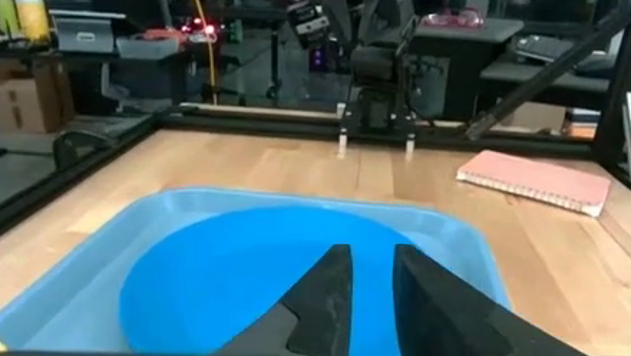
<question>Please compute the straight-line distance between point (66, 88) and point (290, 185). [mm]</question>
<answer>3112 mm</answer>
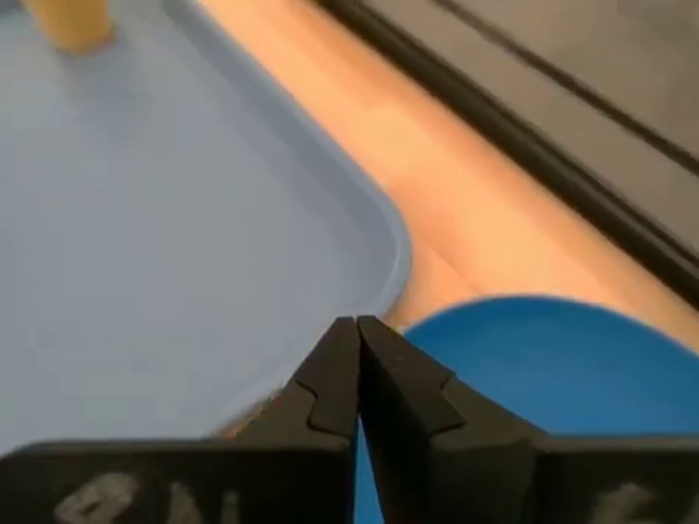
<question>Please compute the straight-line distance between point (421, 80) and point (516, 134). [mm]</question>
<answer>92 mm</answer>
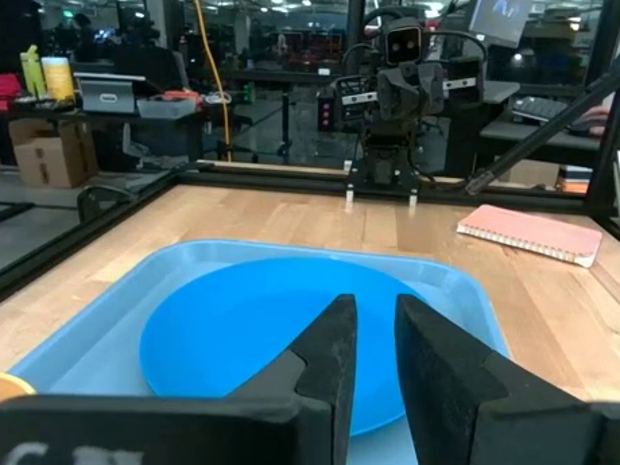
<question>Please compute the straight-line distance between point (22, 80) and point (183, 341). [mm]</question>
<answer>2410 mm</answer>
